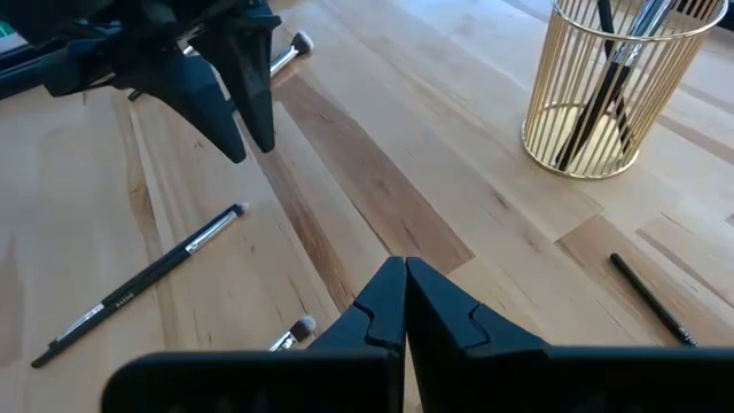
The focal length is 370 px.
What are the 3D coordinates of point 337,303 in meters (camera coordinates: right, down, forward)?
(-0.022, 0.058, 0.222)

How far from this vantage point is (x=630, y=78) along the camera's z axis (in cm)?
19.4

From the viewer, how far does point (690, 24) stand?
189 mm

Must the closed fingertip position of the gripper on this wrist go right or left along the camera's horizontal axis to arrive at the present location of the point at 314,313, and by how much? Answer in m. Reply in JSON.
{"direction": "left", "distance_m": 0.046}

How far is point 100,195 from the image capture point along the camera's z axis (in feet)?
0.999

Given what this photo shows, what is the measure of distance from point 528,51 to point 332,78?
0.605 ft

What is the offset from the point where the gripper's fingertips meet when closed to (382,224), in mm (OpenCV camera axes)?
(-5, -7, 142)

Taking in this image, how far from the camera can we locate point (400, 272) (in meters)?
0.092

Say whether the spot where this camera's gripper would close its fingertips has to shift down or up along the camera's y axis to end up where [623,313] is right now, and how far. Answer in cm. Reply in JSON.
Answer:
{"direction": "down", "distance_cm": 3.9}

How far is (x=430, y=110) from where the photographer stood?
0.312m

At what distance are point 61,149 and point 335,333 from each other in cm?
41.3

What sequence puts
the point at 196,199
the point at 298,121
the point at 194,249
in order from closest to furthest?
the point at 194,249 → the point at 196,199 → the point at 298,121

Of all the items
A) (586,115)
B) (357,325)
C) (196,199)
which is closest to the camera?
(357,325)

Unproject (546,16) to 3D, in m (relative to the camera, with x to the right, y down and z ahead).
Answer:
(0.174, -0.192, 0.373)

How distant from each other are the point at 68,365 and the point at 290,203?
0.165 metres

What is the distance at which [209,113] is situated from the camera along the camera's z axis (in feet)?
0.757

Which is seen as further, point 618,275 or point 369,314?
point 618,275

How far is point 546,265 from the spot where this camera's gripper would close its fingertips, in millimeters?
143

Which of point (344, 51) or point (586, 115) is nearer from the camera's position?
point (586, 115)

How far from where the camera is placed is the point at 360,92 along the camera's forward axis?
34.0 centimetres

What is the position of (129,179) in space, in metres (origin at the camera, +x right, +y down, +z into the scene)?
(-0.206, -0.023, 0.311)

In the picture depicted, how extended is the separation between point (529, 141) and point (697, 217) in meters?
0.109

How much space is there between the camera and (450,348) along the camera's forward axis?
0.211ft

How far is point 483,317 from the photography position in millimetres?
69

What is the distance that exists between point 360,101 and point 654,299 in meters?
0.254

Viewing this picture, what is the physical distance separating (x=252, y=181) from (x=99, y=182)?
14.2 cm
